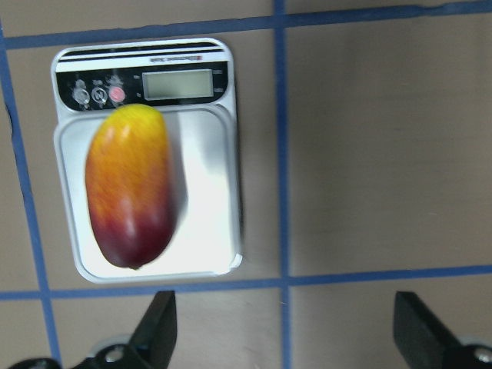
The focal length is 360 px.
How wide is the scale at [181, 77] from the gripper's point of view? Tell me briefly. The true width of the scale at [181, 77] is 15.3 centimetres.
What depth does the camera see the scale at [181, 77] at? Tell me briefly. The range from the camera to the scale at [181, 77] is 28.8 centimetres.
